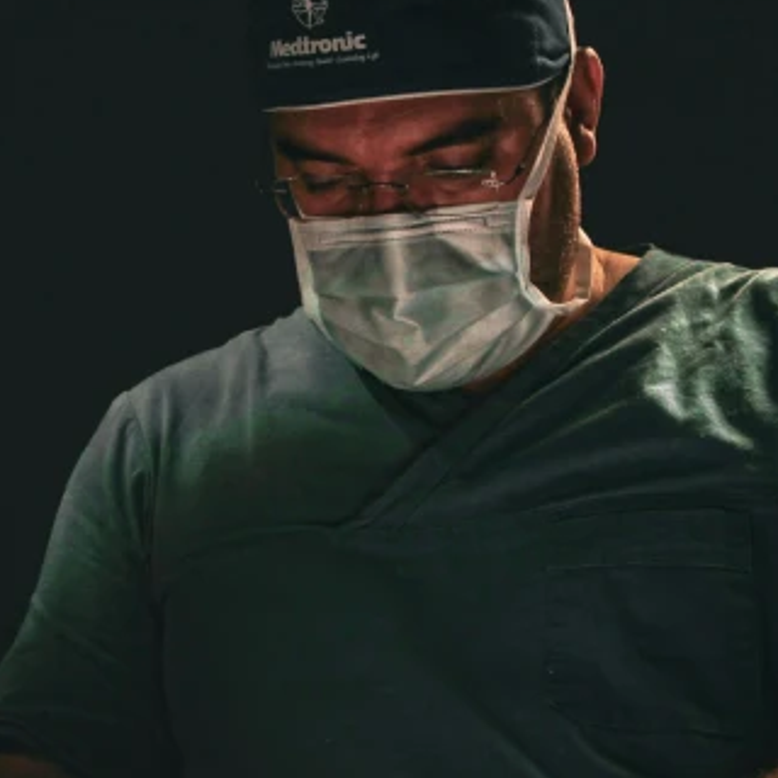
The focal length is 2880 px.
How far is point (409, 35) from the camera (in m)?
1.450
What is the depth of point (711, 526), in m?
1.405
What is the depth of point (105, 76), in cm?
166.8
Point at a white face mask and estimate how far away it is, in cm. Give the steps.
Location: (431, 288)
Edge pixels: (305, 302), (589, 268)
Span in pixels = √((589 - 305)² + (302 - 268)²) = 286 px
True span ≈ 14.5 cm
Distance = focal length · true span / span in pixels = 2880 · 14.5 / 286 = 146.0 cm
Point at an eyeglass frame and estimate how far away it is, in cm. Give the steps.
Location: (404, 185)
Edge pixels: (280, 207), (540, 151)
Span in pixels = √((540 - 280)² + (207 - 151)²) = 266 px
True span ≈ 13.7 cm
Distance = focal length · true span / span in pixels = 2880 · 13.7 / 266 = 148.3 cm
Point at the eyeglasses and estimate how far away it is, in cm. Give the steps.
Location: (407, 188)
Edge pixels: (261, 190), (528, 168)
Span in pixels = √((528 - 261)² + (190 - 168)²) = 268 px
True span ≈ 13.6 cm
Distance = focal length · true span / span in pixels = 2880 · 13.6 / 268 = 146.1 cm
